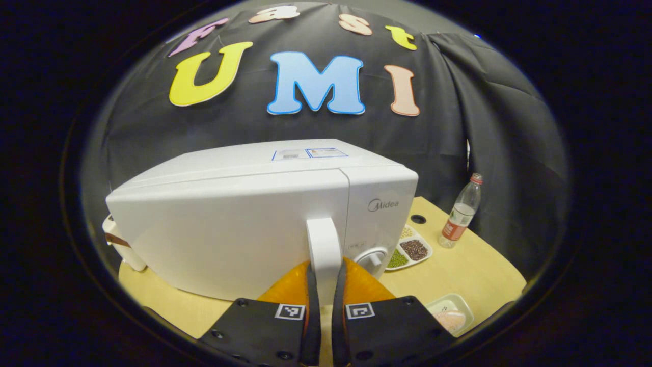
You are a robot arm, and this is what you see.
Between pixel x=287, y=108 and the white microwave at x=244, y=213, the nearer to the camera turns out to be the white microwave at x=244, y=213.
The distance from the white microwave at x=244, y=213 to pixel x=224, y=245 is 5cm.
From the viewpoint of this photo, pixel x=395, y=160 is 63cm away.
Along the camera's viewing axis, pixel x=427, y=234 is 39cm out.
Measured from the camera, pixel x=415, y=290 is 23cm away.
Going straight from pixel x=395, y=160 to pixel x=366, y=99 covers 31cm.
